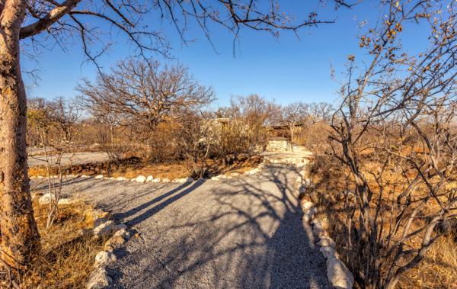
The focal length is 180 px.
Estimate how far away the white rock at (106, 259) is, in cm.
212.7
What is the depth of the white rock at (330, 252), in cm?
242.6
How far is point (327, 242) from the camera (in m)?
2.648
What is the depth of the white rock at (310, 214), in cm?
355.3
